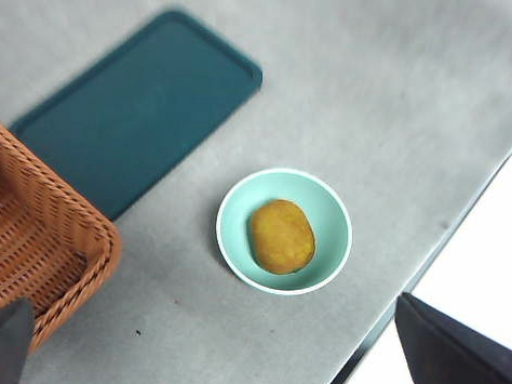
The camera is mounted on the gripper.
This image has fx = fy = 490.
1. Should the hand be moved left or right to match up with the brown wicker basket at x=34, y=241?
left
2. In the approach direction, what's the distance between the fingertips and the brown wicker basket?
0.320 meters
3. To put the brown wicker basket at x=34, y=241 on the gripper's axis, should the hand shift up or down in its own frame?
down
